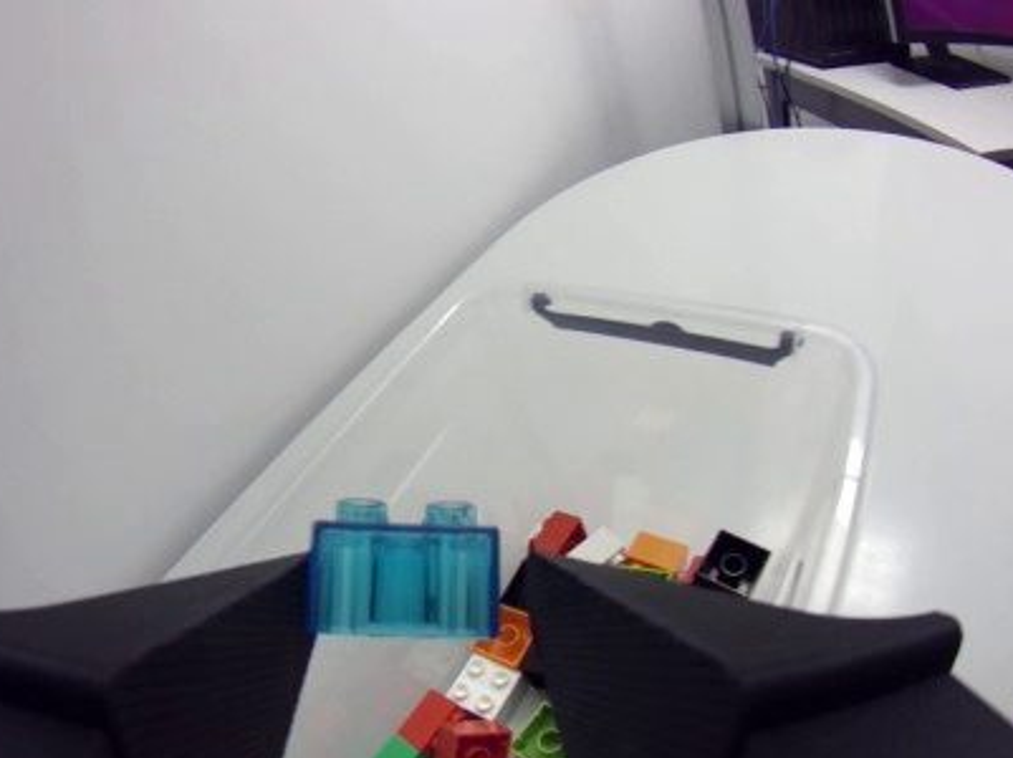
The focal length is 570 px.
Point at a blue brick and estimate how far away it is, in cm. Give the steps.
Position in the image: (407, 569)
Edges: (401, 638), (404, 524)
Span in pixels = sqrt((404 - 401)**2 + (638 - 524)**2) = 114 px
Real span ~ 2.0 cm
Depth = focal length * real span / span in pixels = 570 * 2.0 / 114 = 10.0 cm
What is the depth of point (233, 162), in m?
0.434
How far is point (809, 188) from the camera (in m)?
0.543
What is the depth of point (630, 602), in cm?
6.5
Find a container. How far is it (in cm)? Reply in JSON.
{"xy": [827, 380], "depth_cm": 17.4}
